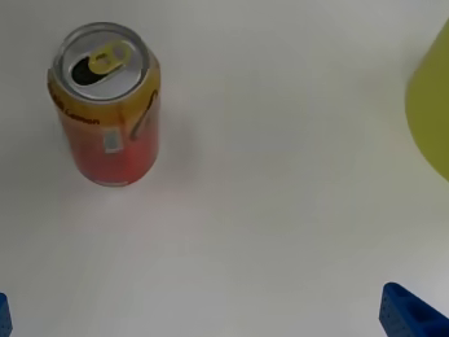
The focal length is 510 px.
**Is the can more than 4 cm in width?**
yep

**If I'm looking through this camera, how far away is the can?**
27.5 cm

